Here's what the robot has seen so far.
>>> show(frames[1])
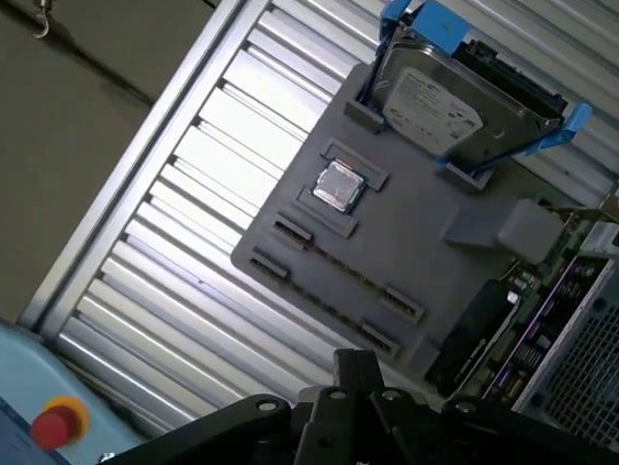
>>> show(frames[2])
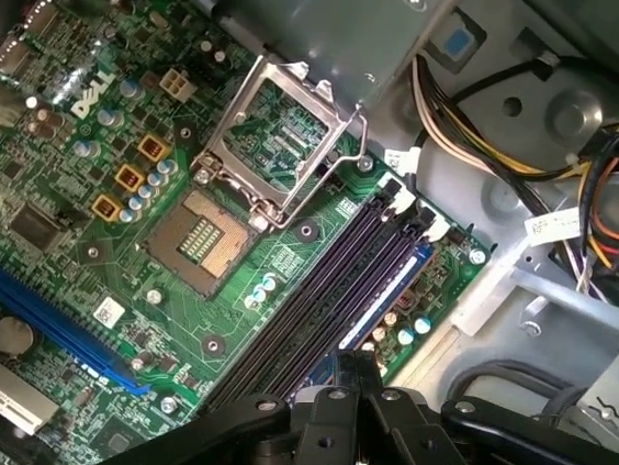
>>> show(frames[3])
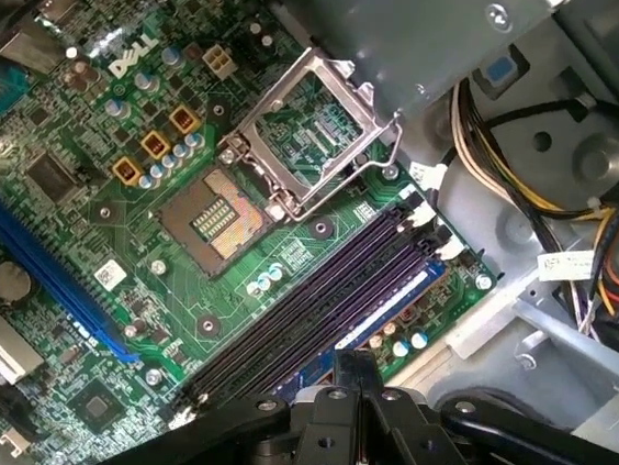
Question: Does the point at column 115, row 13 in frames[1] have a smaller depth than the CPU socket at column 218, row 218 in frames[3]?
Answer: nope

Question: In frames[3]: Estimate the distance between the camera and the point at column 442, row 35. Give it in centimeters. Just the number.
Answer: 10.4

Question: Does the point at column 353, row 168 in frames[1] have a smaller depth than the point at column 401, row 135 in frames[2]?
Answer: nope

